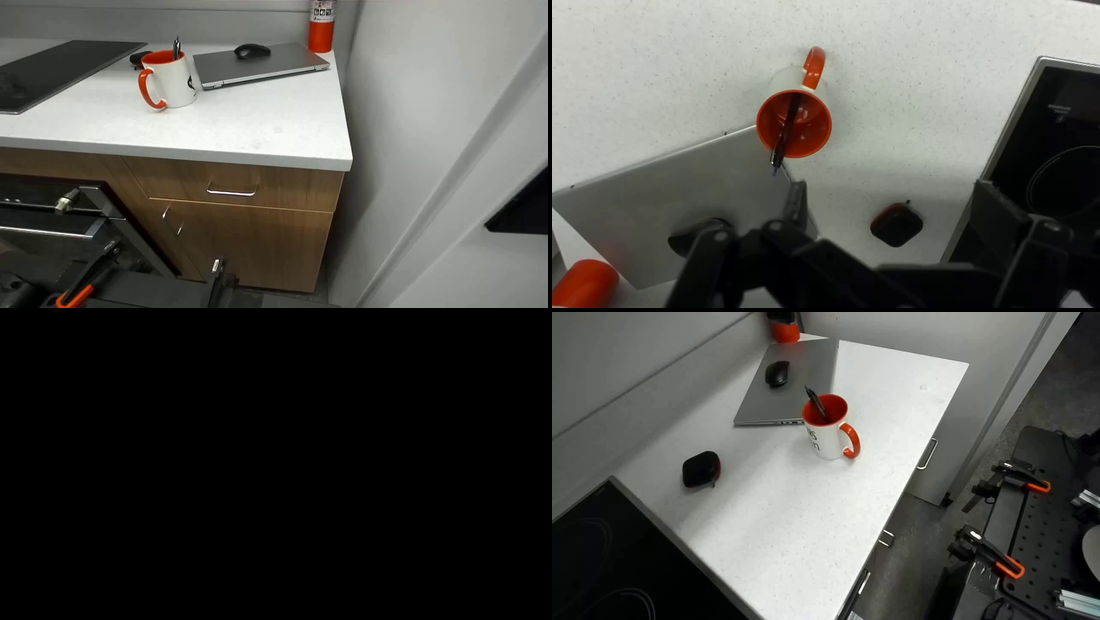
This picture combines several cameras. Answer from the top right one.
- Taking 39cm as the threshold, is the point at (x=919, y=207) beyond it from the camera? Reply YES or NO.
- YES
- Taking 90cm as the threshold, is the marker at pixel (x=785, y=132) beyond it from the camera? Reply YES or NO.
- NO
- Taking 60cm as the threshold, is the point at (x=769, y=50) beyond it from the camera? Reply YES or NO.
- NO
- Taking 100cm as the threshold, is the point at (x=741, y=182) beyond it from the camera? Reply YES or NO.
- NO
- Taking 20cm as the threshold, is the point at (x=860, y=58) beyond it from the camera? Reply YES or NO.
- YES
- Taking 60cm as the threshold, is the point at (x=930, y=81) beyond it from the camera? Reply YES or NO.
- NO
